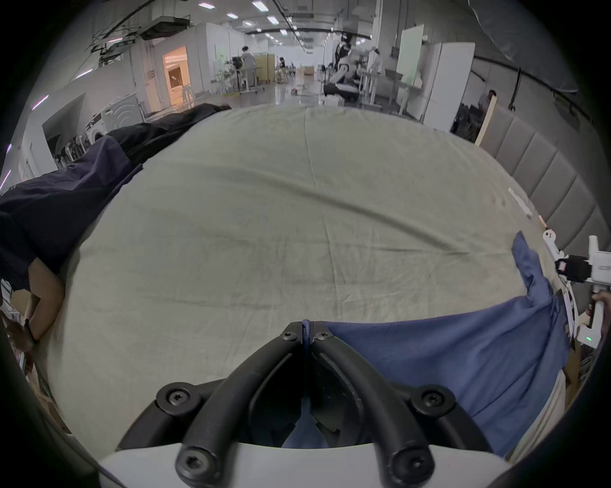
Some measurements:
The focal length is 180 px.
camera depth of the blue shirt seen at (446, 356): 11.6 centimeters
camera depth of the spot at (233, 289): 16.4 centimeters
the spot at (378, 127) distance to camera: 48.4 centimeters
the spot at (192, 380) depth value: 10.8 centimeters
